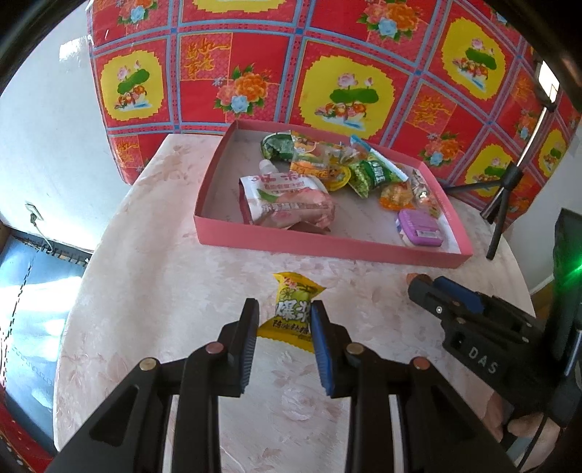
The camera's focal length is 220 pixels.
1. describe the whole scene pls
Black gripper jaws are at a small yellow packet on a pale marbled surface. Behind it is a pink-rimmed tray with a mix of colourful wrapped items, and a red and yellow patterned covering hangs at the back. There's black equipment on the right with a hand near the bottom corner.
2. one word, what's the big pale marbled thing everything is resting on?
Table
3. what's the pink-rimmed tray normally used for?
holding small items
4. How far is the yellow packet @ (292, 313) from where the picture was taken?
4.4 inches
